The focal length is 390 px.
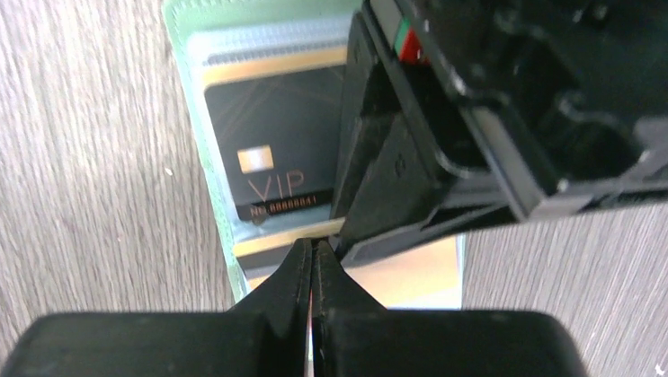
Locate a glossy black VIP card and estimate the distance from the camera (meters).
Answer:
(275, 152), 0.131 meters

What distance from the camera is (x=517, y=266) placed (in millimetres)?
194

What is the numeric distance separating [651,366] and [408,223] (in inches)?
10.49

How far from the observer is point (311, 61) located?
12.1 centimetres

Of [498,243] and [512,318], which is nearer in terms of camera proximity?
[512,318]

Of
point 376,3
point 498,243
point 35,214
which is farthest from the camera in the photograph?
point 498,243

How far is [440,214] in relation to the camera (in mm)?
113

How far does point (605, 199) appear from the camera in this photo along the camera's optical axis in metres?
0.10

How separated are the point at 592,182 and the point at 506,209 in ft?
0.22

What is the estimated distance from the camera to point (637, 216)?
0.20m

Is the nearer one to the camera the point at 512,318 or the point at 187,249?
the point at 512,318

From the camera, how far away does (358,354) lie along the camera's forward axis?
31 millimetres

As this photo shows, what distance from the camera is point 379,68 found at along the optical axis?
3.83 inches

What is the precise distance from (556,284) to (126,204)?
20.8 cm

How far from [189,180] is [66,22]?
0.205ft

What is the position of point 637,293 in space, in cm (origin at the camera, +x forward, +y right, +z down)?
(22.0, 16.9, 5.9)

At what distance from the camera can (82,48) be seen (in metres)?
0.12

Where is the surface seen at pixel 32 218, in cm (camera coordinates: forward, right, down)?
(13.6, -11.0, 1.1)
